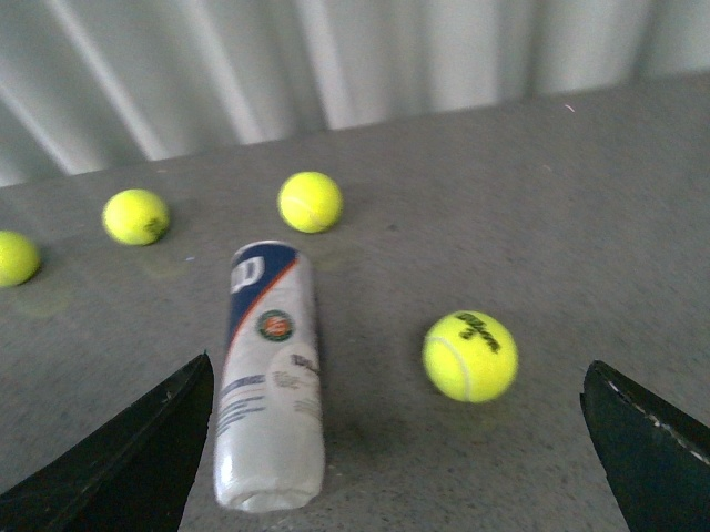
**How far must I translate sideways so my jaws align with the ball seen at (469, 349)? Give it in cm.**
7.0 cm right to line up with the ball seen at (469, 349).

**if the hand moves 8.7 cm straight ahead, does it still fall short of the ball seen at (469, 349)
Reply YES or NO.**
YES.

